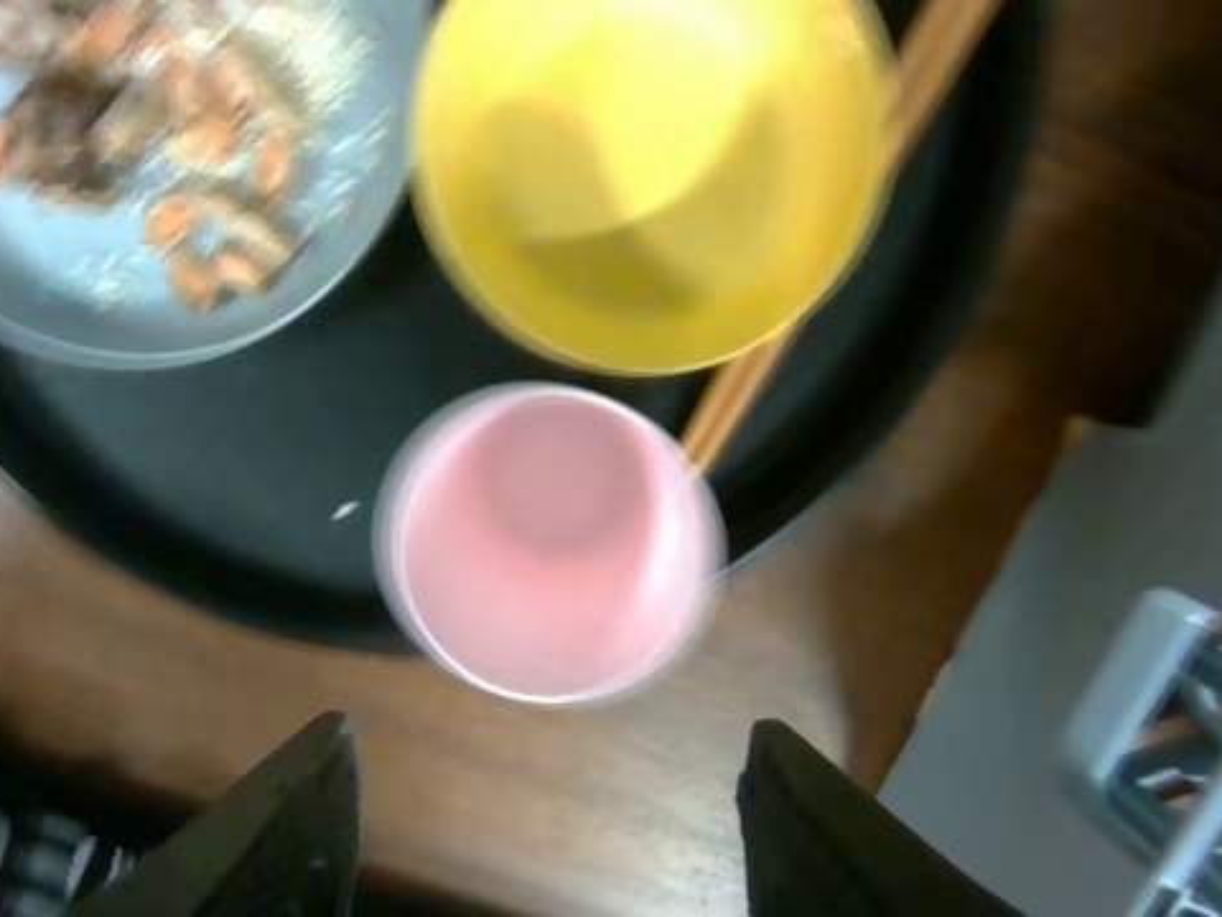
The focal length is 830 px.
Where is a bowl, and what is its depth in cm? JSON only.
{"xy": [650, 143], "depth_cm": 25.3}
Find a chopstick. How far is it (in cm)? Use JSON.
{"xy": [927, 52], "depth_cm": 23.3}
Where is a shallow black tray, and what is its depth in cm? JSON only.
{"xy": [199, 462], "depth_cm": 28.2}
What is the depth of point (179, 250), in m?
0.26
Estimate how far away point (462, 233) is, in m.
0.23
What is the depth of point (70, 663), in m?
0.30
